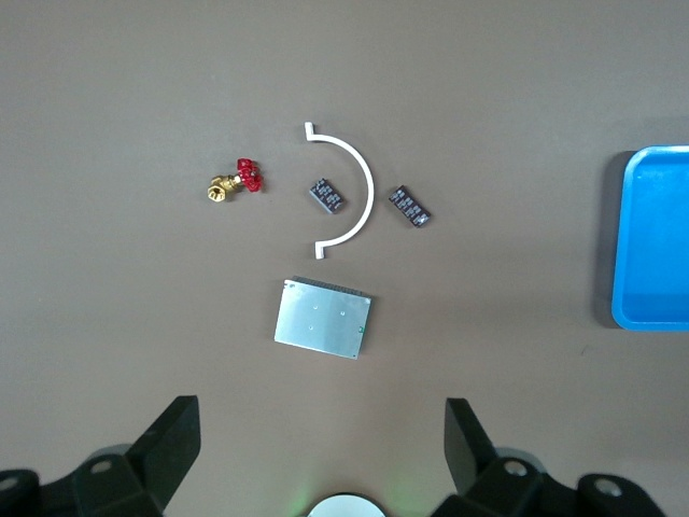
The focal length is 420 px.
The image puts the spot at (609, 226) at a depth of 61.4 cm.
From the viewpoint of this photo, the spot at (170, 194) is 64.4 cm away.
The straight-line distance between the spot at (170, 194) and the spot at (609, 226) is 66.6 cm.
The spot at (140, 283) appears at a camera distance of 67.1 cm.
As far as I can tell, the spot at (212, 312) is 67.3 cm from the camera.
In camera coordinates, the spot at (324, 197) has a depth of 60.5 cm.
